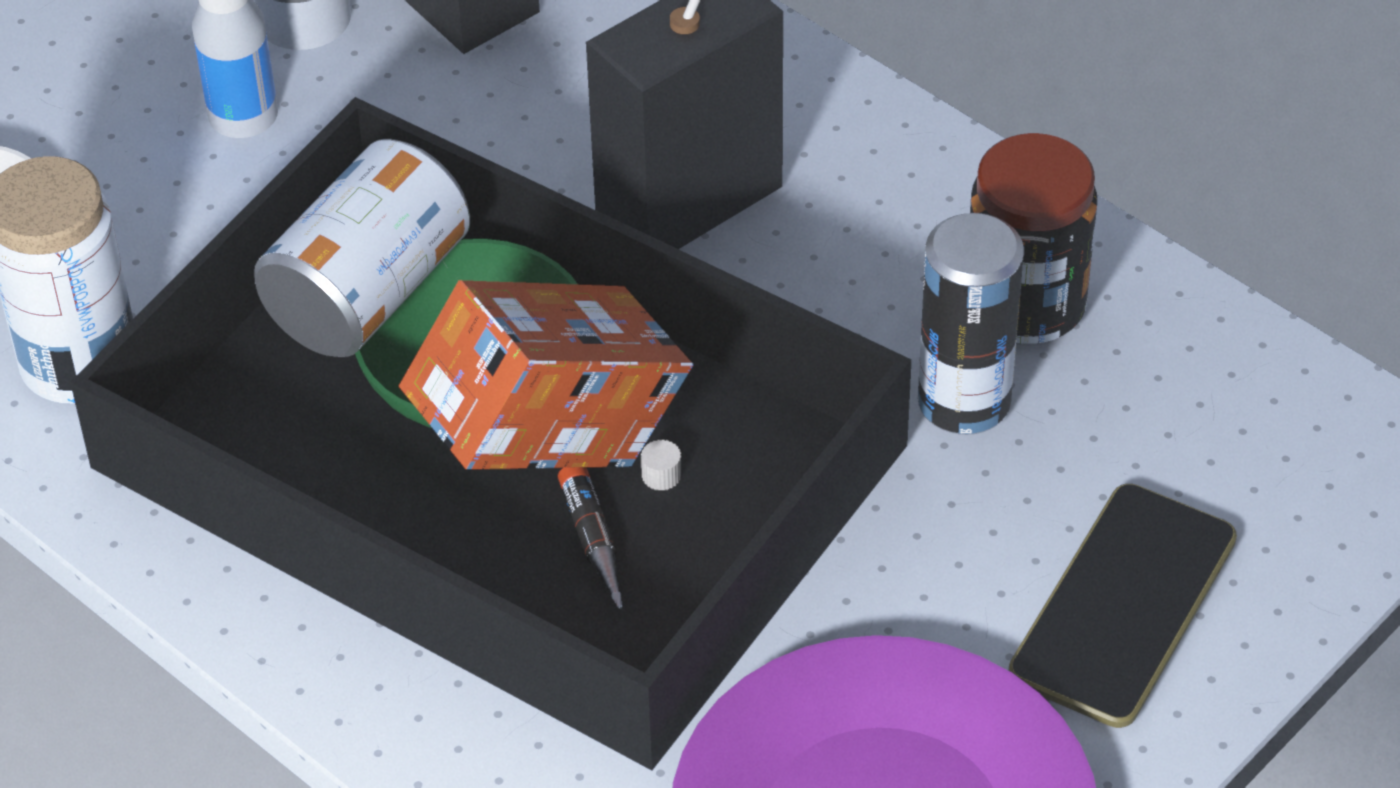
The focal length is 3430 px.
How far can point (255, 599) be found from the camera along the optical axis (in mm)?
1873

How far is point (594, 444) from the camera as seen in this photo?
1838 millimetres

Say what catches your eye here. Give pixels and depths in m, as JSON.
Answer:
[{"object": "cap", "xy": [661, 464], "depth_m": 1.903}, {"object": "can", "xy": [362, 248], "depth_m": 1.879}]

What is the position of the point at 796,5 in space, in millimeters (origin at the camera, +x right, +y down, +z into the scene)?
(98, -394, 3486)

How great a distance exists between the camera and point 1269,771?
9.449 feet

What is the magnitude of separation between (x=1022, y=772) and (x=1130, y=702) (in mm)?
75

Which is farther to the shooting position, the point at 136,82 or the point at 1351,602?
the point at 136,82

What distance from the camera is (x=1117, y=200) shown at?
330.5 cm

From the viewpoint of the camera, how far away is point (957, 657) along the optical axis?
1.81m

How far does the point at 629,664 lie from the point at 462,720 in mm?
94

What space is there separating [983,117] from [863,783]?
167.5 cm

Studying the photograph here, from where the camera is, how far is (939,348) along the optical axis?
1888 mm

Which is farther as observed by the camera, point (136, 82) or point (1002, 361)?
point (136, 82)

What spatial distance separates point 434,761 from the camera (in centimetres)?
180.3

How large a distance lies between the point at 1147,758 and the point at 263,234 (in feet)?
1.94

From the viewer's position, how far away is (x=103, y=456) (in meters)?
1.92

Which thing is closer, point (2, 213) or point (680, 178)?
point (2, 213)

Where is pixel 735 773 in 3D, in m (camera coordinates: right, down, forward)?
(0.018, 0.197, 1.782)
